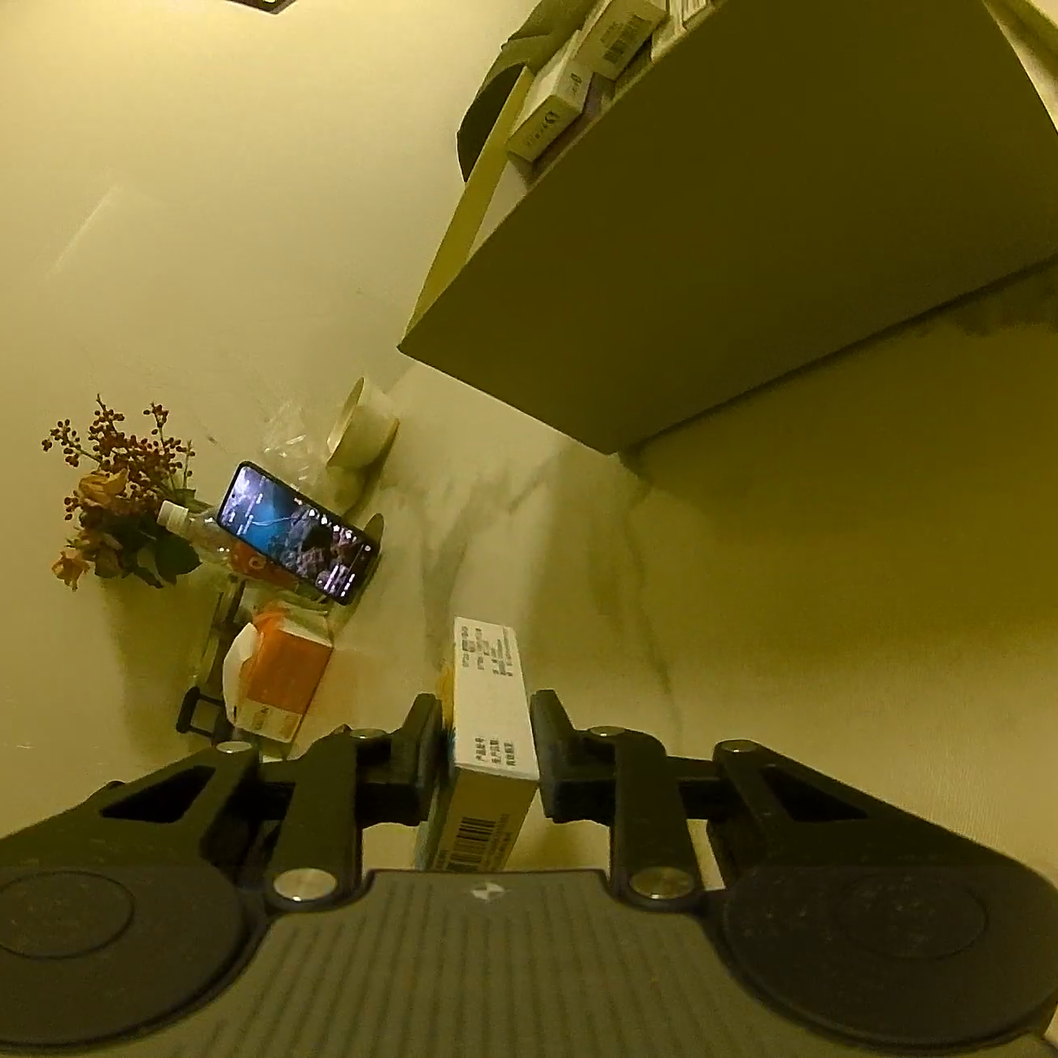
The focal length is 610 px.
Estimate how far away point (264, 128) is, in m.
1.00
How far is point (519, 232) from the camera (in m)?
0.17
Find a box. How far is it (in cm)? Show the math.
Pixel: (487, 791)
Edge pixels: (447, 744), (536, 758)
Span in pixels = sqrt((536 - 447)^2 + (758 - 744)^2) = 90 px
Real span: about 1.6 cm
Distance = focal length * real span / span in pixels = 610 * 1.6 / 90 = 10.8 cm
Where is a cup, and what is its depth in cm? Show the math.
Pixel: (365, 427)
Edge pixels: (345, 469), (383, 391)
Span in pixels = sqrt((383 - 345)^2 + (469 - 391)^2) = 87 px
Real span: about 10.3 cm
Distance = focal length * real span / span in pixels = 610 * 10.3 / 87 = 72.2 cm
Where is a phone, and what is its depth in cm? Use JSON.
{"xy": [333, 556], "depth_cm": 58.3}
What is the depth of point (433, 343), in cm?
23.8
